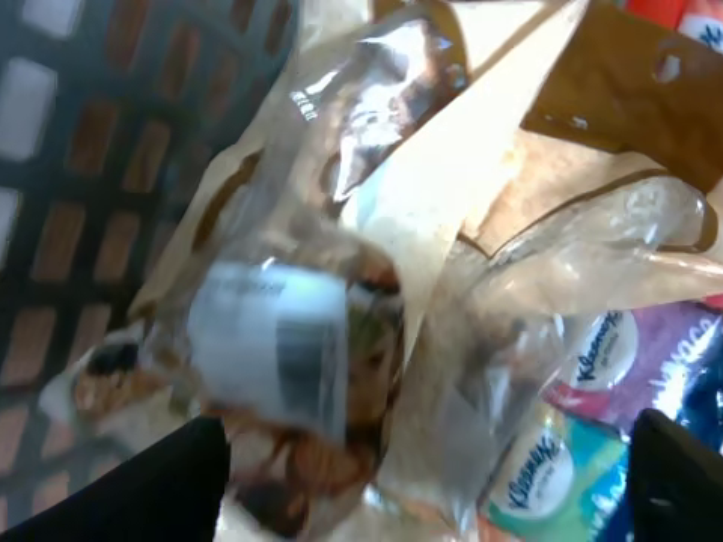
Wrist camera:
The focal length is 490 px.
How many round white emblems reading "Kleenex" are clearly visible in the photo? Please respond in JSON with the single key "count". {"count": 2}
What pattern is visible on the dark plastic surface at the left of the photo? A grid of rectangular openings
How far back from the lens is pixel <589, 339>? about 16.6 centimetres
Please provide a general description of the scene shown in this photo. A clear plastic bag with brown contents and a white label lies in the middle of the view, with other clear and brown packaging around it. A dark perforated plastic surface, resembling the side of a basket, is on the left, and colorful Kleenex packs are on the right. Dark, blurred shapes, probably the gripper's fingers, intrude at the lower left and lower right.
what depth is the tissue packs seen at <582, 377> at about 16.8 centimetres
